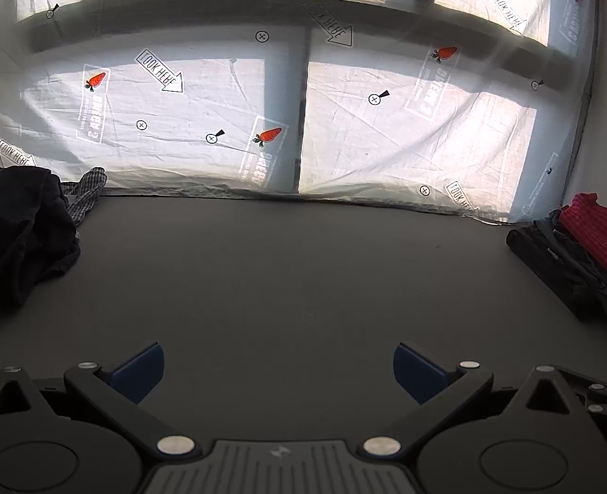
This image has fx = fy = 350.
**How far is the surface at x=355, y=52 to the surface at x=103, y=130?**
66.9 centimeters

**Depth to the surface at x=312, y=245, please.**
70.9 centimeters

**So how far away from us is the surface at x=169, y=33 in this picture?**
65.6 centimeters

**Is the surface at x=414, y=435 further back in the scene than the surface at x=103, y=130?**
No

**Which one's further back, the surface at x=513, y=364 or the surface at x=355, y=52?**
The surface at x=355, y=52

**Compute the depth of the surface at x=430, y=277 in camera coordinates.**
65.1 centimeters

